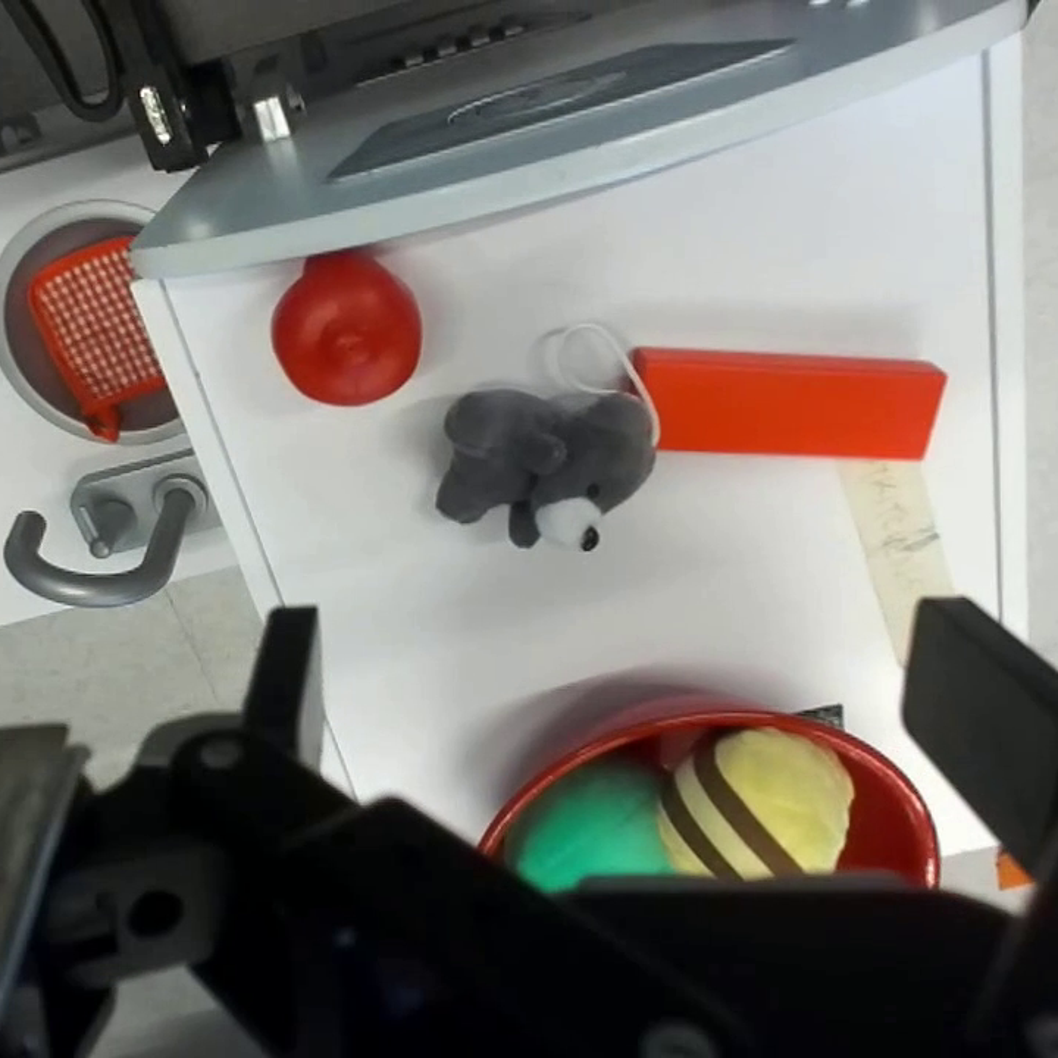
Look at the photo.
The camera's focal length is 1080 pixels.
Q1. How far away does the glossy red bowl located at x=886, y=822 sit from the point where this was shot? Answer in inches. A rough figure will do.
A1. 14 inches

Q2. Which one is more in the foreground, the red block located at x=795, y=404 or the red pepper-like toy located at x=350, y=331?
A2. the red pepper-like toy

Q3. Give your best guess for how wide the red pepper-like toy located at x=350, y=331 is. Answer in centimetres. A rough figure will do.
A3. 4 centimetres

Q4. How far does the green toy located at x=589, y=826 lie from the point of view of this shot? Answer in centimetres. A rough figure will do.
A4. 35 centimetres

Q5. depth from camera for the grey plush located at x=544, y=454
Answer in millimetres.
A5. 303 millimetres

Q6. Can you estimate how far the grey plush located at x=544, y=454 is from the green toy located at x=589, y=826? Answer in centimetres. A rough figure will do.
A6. 13 centimetres

